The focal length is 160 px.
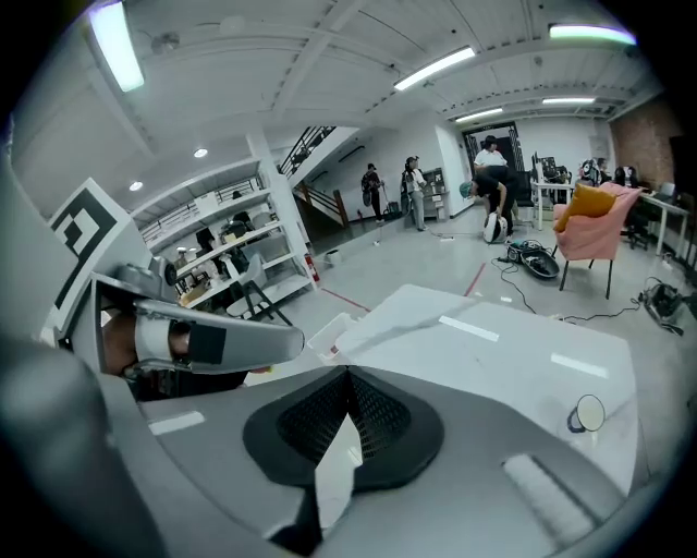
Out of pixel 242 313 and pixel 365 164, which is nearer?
pixel 242 313

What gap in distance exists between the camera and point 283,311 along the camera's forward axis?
2.023 metres

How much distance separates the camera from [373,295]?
1688 mm

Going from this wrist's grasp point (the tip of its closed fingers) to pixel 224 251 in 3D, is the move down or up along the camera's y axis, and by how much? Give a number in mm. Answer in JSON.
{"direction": "up", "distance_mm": 468}

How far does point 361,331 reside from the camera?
0.644 m

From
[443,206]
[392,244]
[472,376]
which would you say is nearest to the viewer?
[472,376]

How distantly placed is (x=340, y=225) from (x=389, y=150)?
272.3cm

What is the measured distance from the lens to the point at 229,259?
169.7 cm

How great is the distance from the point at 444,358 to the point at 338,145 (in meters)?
5.077

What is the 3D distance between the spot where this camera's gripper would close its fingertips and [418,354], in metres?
0.458

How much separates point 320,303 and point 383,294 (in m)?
0.739

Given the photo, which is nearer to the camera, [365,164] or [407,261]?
[407,261]

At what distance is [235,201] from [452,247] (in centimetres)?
284.0

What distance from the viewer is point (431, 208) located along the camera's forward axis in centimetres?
382.8

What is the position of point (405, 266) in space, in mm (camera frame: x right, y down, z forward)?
(739, -250, 2058)

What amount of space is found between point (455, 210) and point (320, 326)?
14.458ft

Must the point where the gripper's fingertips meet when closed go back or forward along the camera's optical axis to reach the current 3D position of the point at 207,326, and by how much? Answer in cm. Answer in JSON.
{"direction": "back", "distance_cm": 2.9}

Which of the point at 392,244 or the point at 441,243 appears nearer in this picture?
the point at 441,243

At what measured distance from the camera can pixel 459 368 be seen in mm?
380

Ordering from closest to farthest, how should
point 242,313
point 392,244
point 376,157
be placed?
point 242,313 → point 392,244 → point 376,157

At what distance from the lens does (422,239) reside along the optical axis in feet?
9.347

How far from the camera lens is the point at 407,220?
4074 mm

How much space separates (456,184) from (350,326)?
480.9 cm

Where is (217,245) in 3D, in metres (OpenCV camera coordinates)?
(-1.484, -0.454, 1.551)

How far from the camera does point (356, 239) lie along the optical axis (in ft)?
10.631

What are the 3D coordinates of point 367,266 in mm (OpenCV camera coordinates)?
(286, -290, 2453)

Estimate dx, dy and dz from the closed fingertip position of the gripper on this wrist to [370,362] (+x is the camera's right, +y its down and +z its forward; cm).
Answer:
(7.9, 19.5, 39.8)
